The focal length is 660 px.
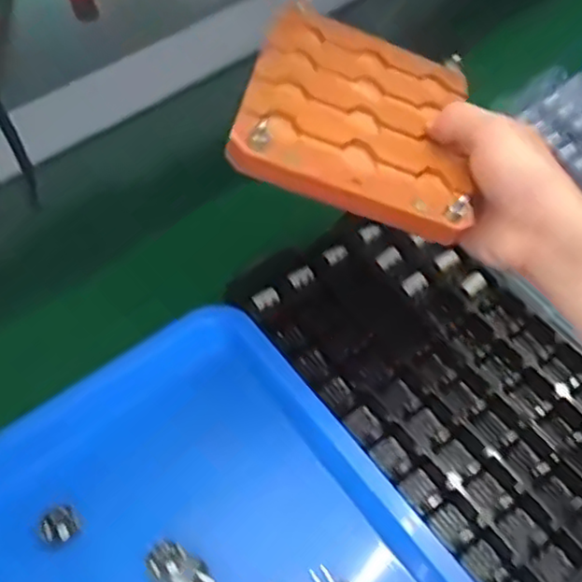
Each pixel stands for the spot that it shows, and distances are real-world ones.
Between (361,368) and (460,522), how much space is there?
0.456ft

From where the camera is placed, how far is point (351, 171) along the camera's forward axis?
378 millimetres

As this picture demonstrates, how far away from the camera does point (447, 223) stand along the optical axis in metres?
0.38

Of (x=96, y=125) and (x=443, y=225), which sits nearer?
(x=443, y=225)

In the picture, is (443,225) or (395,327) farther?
(395,327)

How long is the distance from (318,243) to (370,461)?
207 mm

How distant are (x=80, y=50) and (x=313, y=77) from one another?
71.5 centimetres

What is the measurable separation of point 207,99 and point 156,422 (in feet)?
1.29

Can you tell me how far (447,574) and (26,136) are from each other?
90.7 cm

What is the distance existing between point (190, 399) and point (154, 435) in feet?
0.14

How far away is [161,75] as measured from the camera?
108.6 cm

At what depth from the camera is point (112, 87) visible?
3.509 feet

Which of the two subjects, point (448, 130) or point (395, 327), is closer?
point (448, 130)

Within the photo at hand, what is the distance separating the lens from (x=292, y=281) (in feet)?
1.87

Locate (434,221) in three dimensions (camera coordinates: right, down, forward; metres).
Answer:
(0.083, -0.040, 0.375)

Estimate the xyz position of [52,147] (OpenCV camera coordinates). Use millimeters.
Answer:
(-372, -225, 1060)

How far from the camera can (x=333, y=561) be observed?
535mm

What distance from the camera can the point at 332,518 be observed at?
0.55 metres

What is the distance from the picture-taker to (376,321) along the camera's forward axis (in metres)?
0.55

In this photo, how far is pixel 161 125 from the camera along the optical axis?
0.77 metres

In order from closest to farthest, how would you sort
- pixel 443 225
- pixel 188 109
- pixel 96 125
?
1. pixel 443 225
2. pixel 188 109
3. pixel 96 125

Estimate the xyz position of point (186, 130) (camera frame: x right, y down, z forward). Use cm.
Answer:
(-12.0, -18.5, 76.7)

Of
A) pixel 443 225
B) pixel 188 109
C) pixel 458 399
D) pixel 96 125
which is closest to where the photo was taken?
pixel 443 225
